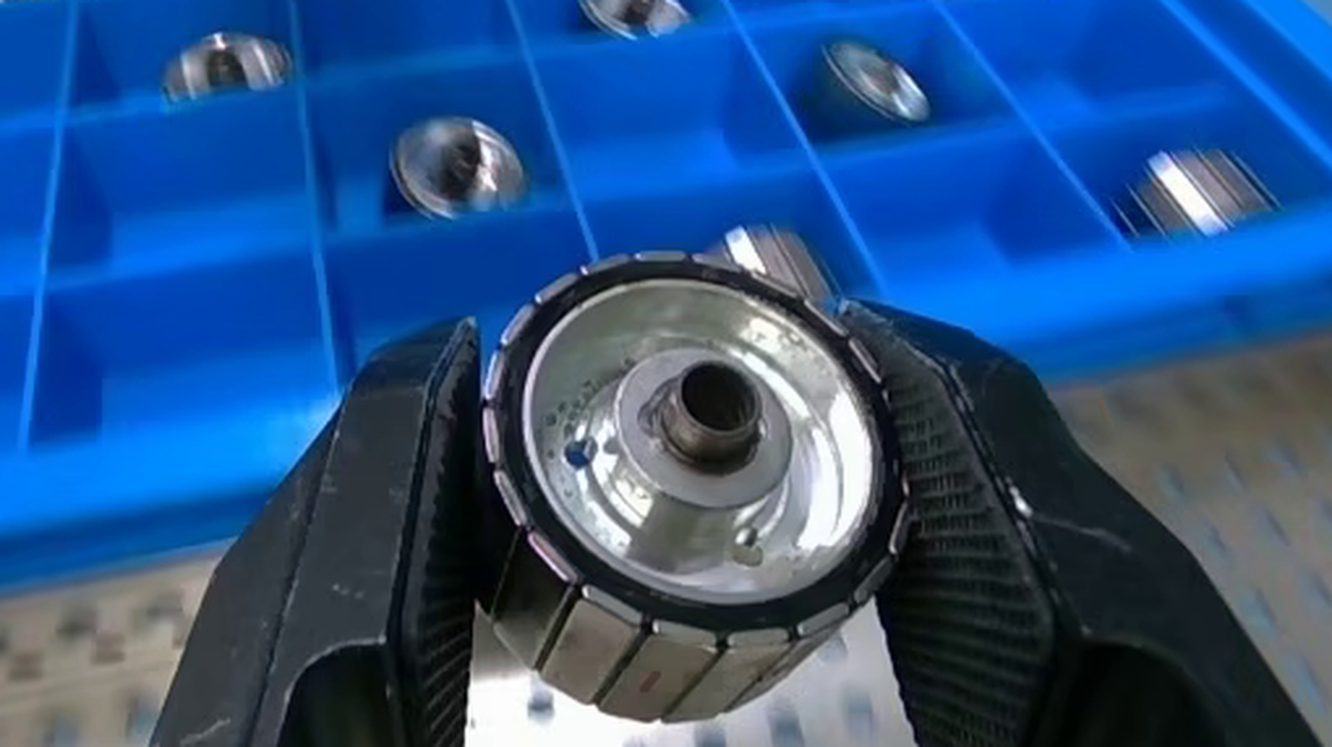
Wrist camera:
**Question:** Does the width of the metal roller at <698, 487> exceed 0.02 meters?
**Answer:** Yep

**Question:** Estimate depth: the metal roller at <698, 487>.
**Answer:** About 7.5 centimeters from the camera.

